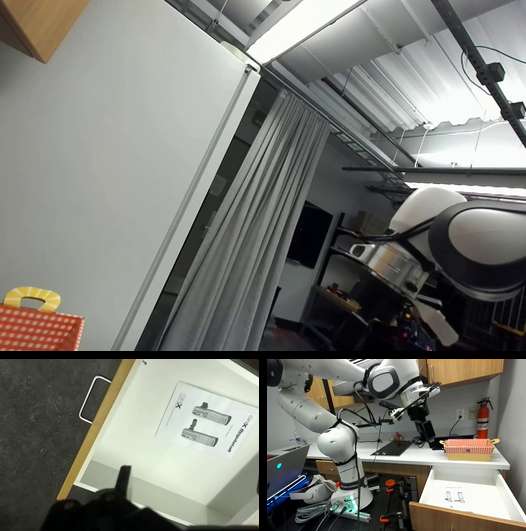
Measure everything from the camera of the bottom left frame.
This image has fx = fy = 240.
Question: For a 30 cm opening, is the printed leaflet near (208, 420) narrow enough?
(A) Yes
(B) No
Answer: (A)

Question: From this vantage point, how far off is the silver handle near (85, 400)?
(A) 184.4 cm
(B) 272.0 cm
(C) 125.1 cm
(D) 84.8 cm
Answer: (C)

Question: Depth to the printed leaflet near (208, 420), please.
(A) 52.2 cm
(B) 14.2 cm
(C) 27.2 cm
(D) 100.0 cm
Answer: (A)

